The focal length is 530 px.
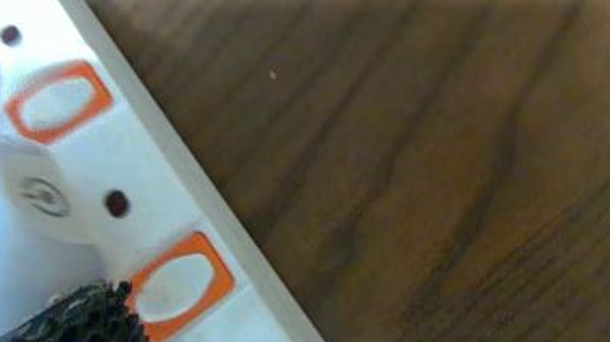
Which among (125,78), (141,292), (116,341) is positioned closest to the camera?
(116,341)

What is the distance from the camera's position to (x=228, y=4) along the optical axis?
149 millimetres

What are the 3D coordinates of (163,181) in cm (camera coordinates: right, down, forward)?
(-3.3, 0.2, 12.8)

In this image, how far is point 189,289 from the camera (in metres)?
0.121

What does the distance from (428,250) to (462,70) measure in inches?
1.80

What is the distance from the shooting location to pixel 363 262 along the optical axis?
0.429 ft

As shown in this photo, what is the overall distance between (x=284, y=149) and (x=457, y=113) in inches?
1.80

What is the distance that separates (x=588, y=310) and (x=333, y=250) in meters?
0.061

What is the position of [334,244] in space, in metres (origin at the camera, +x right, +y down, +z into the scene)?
(0.008, 0.018, 0.133)

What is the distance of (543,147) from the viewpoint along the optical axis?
0.120 metres

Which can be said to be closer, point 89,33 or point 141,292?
point 141,292

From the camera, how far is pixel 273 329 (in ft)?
0.386

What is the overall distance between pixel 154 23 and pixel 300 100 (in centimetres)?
5.2

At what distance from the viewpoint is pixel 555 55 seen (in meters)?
0.121

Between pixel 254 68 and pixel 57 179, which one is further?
pixel 254 68

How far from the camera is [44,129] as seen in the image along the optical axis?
0.132m

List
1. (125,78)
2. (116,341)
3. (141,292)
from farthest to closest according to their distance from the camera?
(125,78) > (141,292) > (116,341)

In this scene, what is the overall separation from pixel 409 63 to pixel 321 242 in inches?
2.00

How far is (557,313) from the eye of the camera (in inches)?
4.58

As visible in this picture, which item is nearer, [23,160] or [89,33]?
[23,160]

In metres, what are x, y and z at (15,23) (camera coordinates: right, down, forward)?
(-0.075, -0.039, 0.142)

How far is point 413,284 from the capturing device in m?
0.127
